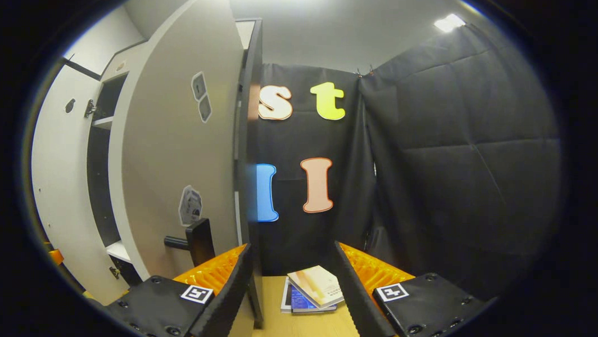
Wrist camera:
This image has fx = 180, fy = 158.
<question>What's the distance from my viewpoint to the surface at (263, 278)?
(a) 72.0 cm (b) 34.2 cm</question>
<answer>a</answer>
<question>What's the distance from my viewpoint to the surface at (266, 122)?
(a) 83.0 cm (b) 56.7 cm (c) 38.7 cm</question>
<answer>a</answer>
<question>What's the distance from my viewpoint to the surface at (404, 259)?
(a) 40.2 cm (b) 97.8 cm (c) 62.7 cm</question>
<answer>c</answer>
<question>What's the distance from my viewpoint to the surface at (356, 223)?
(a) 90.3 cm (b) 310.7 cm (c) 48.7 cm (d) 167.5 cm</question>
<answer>a</answer>
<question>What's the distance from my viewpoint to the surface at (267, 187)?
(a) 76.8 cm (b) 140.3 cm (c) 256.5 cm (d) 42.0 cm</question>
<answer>a</answer>
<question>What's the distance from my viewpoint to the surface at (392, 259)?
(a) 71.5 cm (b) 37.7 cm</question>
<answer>a</answer>
